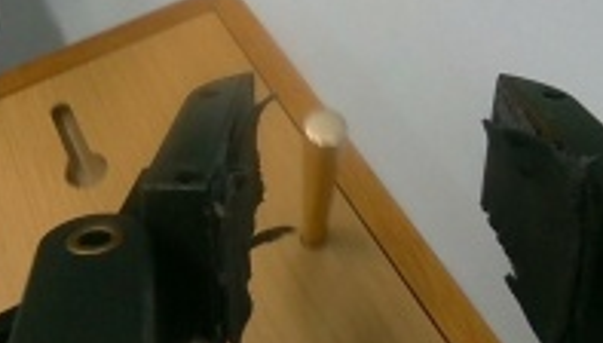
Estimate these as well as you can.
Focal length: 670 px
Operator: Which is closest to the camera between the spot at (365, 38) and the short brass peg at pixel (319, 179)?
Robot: The short brass peg at pixel (319, 179) is the nearer one.
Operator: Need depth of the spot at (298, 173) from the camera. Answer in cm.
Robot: 16.0 centimetres from the camera.
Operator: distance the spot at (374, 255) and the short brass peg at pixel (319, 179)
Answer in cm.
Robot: Close to 3.0 centimetres.
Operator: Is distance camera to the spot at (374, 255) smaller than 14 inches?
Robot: Yes
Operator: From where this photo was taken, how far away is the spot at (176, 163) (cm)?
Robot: I'd say 7.6 centimetres.
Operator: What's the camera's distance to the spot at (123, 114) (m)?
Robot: The depth is 0.171 metres.
